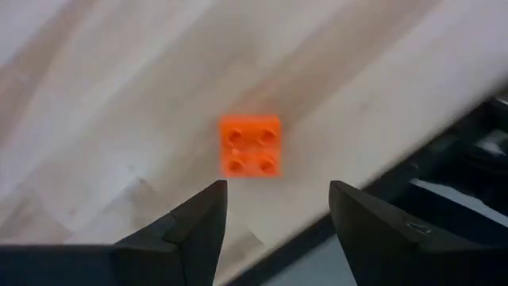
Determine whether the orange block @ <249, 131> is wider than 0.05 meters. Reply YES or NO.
NO.

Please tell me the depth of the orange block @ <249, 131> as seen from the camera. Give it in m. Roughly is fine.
Approximately 0.13 meters.

